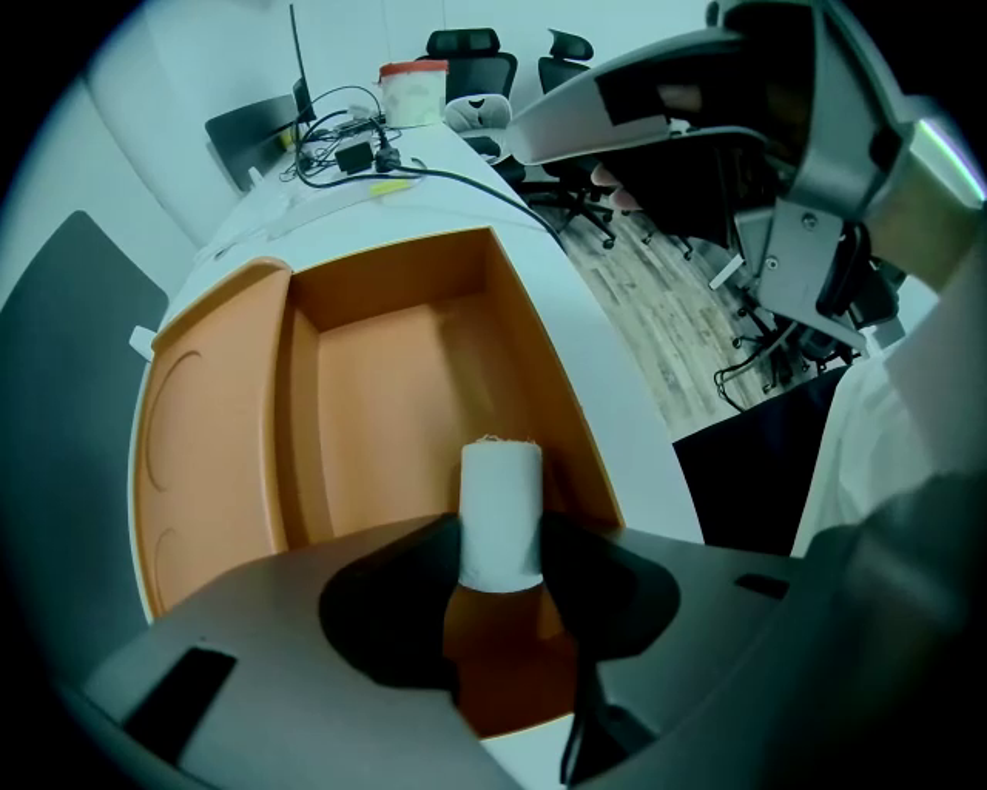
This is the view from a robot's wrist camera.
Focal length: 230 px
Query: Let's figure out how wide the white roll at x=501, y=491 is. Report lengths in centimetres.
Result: 3.6 cm
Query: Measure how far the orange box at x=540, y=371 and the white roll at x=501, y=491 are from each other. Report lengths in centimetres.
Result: 6.0 cm
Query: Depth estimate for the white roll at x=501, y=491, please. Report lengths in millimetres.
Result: 93 mm
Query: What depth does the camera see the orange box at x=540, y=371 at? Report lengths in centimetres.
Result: 11.5 cm
